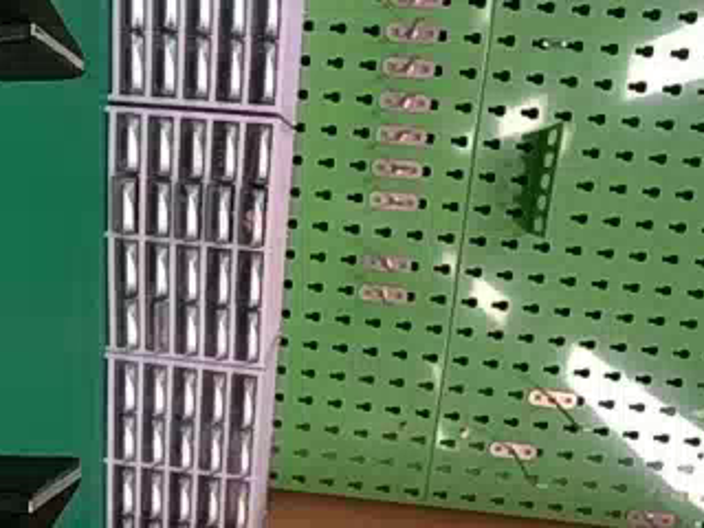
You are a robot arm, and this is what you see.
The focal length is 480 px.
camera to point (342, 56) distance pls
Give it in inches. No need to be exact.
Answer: 28 inches
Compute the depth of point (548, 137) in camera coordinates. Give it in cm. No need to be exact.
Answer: 72 centimetres
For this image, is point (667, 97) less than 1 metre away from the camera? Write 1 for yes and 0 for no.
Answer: 1
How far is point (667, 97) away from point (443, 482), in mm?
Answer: 704 millimetres
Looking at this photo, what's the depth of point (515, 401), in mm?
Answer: 805 millimetres
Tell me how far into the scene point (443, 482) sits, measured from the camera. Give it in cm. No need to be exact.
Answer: 83 centimetres
